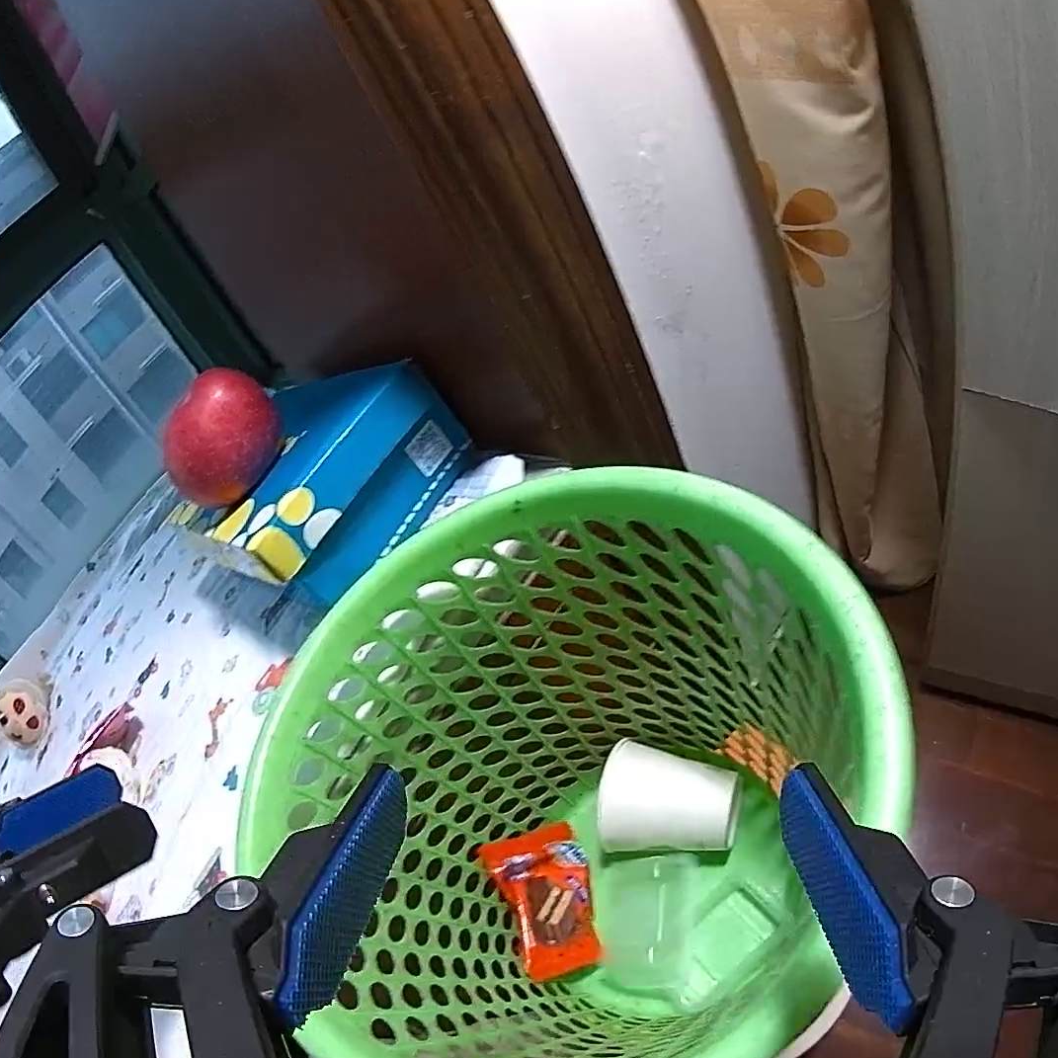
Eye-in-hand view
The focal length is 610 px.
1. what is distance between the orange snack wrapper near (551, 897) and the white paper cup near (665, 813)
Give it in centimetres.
around 9.3 cm
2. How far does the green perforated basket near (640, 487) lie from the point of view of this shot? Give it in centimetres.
around 25.7 cm
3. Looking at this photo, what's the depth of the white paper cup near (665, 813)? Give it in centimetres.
around 35.8 cm
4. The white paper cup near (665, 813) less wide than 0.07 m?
no
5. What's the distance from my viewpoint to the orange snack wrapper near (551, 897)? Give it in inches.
around 14.3 in
